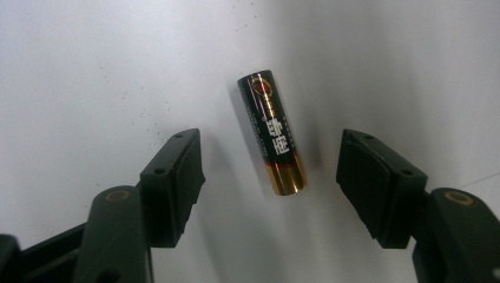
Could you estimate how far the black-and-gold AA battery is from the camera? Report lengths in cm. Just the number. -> 9.4
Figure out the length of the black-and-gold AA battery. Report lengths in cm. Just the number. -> 4.8
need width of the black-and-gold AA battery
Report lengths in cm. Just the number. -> 1.3
